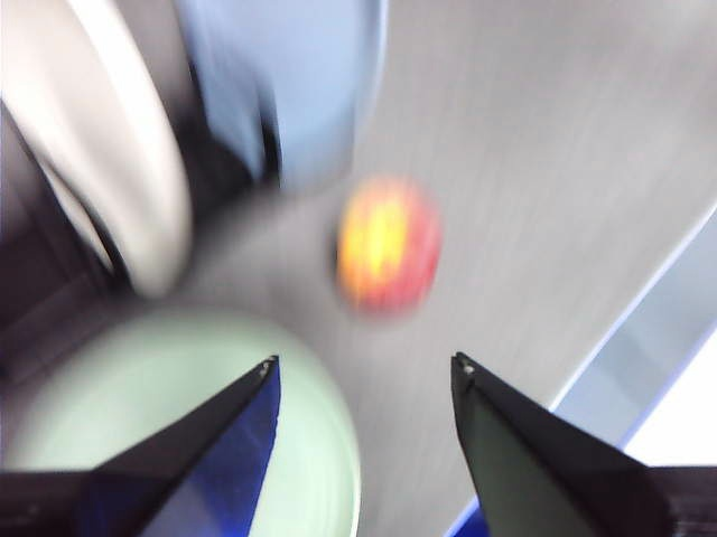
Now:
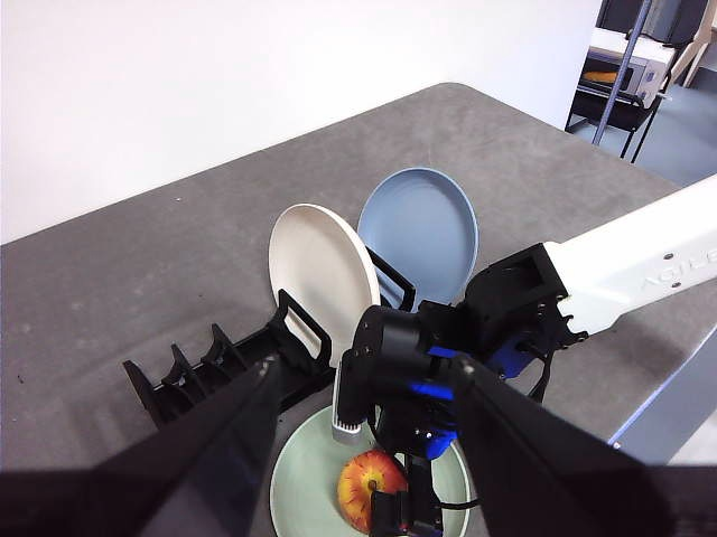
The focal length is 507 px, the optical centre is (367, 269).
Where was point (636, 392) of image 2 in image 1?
[627, 284]
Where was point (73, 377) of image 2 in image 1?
out of view
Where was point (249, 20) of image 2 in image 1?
out of view
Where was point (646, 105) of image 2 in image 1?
out of view
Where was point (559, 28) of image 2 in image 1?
out of view
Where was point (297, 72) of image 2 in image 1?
out of view
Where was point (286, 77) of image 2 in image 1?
out of view
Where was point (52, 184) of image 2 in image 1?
out of view
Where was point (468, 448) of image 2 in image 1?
on the gripper
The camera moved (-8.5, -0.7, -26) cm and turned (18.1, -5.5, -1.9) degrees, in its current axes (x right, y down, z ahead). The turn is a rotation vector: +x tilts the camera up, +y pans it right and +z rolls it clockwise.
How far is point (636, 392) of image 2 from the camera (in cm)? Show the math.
In image 1: (627, 284)
Lens distortion: small
Corrected for the turn = (627, 284) rotated by (-18.1, 5.5, 1.9) degrees = (709, 469)
Shift in y = 469 - 392 = 77 px
Pixels from centre = 469 - 269 = 200 px
Depth = (focal length * move down - pixels from centre * move ahead) / shift = (507 * (-0.7) - 200 * (-26)) / 77 = (-354.9 - (-5200)) / 77 = 4845.1 / 77 = 62.9 cm
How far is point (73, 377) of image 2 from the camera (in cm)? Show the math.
In image 1: out of view, so can't triangulate
Depth: about 62.7 cm
